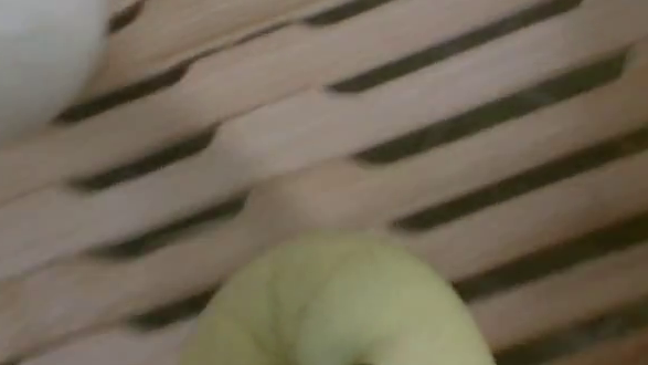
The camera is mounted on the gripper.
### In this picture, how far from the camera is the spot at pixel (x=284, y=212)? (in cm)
Close to 18.4 cm.

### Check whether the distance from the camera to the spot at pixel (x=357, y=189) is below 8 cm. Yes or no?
no

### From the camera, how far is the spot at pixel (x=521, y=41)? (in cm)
It's roughly 19.0 cm from the lens.

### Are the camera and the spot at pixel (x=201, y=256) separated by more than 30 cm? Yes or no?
no

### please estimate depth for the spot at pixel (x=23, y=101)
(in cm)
It's 18.3 cm away.

